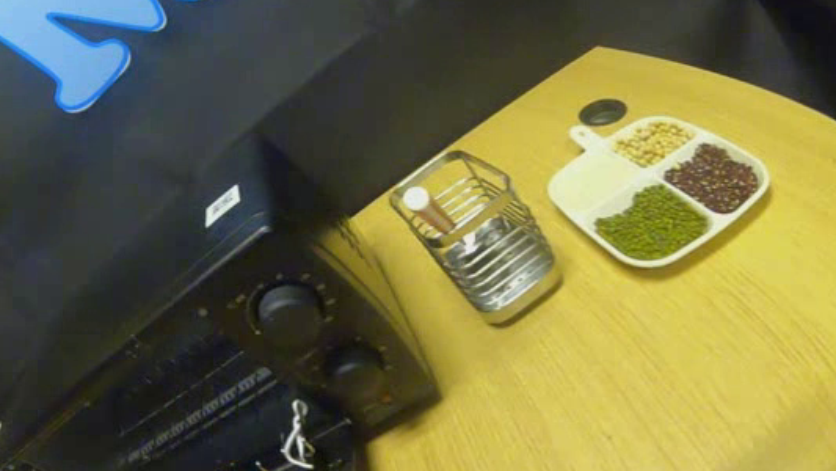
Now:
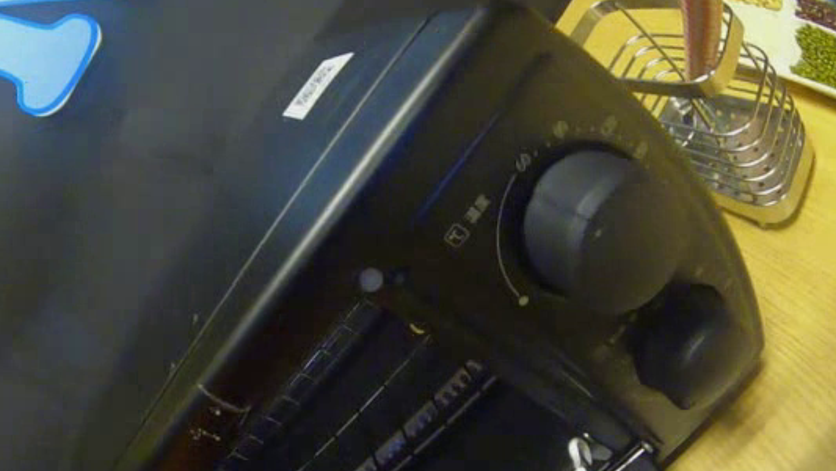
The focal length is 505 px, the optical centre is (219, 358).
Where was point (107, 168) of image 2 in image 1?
[106, 161]
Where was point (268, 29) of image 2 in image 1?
[250, 88]
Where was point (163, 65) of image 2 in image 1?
[167, 97]
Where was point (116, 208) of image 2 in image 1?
[105, 190]
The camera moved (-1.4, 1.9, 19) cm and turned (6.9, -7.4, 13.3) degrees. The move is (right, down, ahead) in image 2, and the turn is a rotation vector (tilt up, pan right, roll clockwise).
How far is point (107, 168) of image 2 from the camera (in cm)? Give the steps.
Match in image 1: (106, 161)
Lens distortion: too large to triangulate
Estimated depth ~ 40.6 cm
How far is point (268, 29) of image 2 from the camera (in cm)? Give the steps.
Match in image 1: (250, 88)
Lens distortion: too large to triangulate
Estimated depth ~ 32.8 cm
